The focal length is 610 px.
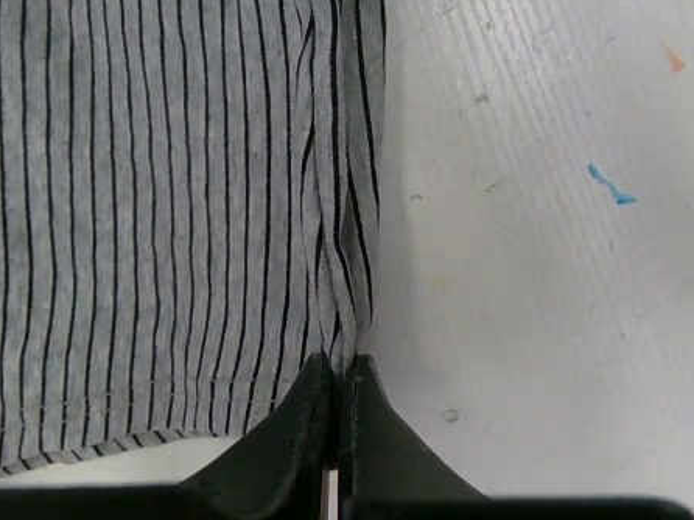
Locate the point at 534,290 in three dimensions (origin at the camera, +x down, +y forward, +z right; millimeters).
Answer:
(9, 172, 54)

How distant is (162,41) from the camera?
0.161m

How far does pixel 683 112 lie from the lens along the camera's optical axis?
161mm

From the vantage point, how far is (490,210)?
169mm

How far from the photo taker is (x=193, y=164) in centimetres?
16.6

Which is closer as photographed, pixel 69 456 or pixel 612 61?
pixel 612 61

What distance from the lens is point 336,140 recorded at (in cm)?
16.1

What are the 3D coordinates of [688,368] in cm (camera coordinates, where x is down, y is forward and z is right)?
(3.2, 17.2, 10.1)

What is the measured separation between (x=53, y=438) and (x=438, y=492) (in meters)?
0.145

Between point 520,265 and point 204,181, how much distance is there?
0.299 ft

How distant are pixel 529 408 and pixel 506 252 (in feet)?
0.156

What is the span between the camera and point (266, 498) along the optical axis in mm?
69

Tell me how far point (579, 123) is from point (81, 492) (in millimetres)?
160

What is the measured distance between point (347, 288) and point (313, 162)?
0.117 ft

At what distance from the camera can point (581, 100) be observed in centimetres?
16.3

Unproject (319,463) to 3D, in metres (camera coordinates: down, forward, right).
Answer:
(0.029, 0.087, -0.004)

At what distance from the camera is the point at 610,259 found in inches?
6.64

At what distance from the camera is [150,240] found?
0.171m

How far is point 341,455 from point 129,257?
0.107 m
